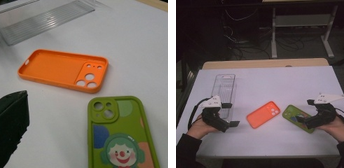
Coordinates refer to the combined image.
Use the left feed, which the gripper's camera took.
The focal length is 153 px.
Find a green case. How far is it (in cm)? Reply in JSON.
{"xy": [119, 134], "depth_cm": 18.4}
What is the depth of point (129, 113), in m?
0.20
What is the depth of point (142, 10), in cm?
40.1
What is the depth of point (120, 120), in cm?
19.7
